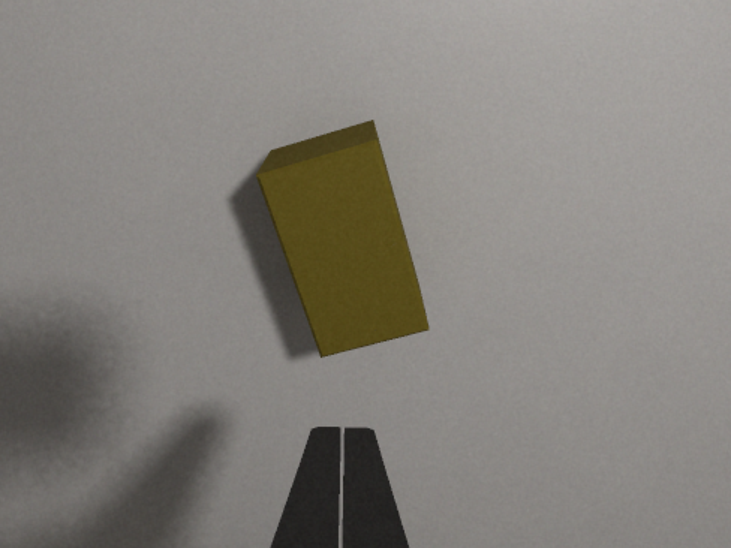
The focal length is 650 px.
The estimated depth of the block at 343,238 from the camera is 9.3 inches.
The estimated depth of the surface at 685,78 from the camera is 10.3 inches.
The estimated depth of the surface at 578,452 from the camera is 13.0 inches.
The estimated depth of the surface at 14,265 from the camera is 11.3 inches.
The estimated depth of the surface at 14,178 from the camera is 10.7 inches.
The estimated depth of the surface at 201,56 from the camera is 10.0 inches.
